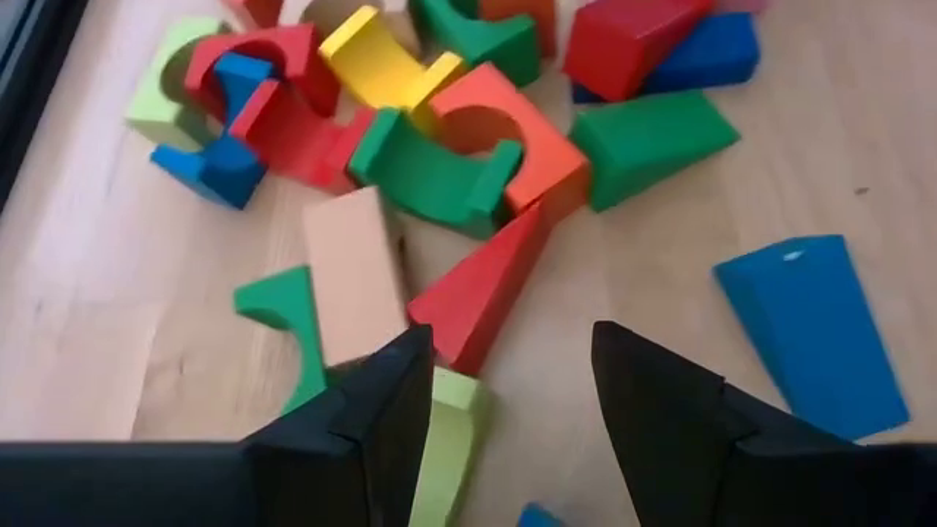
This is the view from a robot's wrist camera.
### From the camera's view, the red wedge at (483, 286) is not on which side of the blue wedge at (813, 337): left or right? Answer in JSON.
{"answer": "right"}

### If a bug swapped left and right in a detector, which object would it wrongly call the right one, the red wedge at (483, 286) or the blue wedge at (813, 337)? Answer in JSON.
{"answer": "the red wedge"}

